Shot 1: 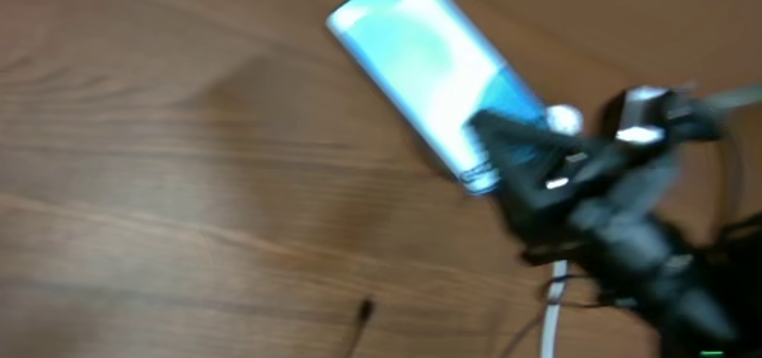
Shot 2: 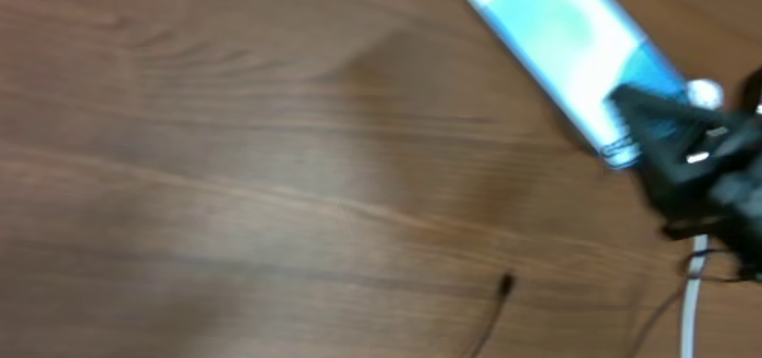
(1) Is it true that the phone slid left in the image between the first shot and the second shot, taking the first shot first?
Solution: No
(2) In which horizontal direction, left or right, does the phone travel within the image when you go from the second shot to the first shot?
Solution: Left
